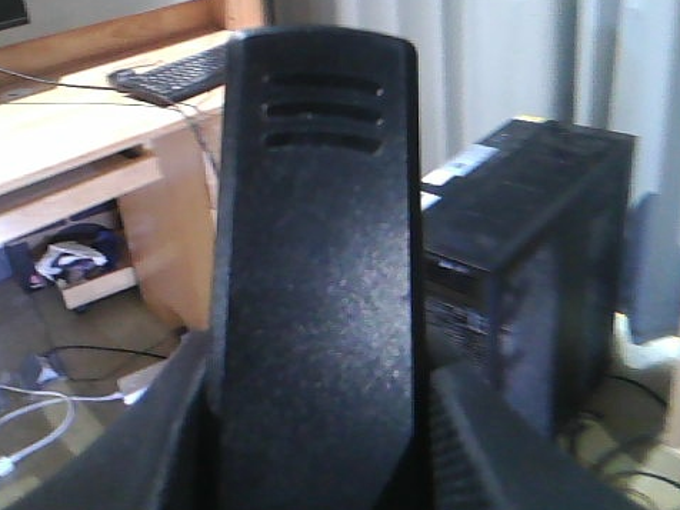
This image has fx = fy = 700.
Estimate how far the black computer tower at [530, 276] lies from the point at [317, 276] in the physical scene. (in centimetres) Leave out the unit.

102.7

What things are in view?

A desk with a keyboard on it, a black computer tower, some cables, a pale curtain and part of the gripper are in view.

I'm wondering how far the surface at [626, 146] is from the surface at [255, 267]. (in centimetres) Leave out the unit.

128.1

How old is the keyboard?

Can't tell from the photo.

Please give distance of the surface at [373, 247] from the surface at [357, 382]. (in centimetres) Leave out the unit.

2.0

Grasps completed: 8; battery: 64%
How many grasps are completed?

8 grasps are completed.

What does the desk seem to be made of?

The desk seems to be made of light brown wood.

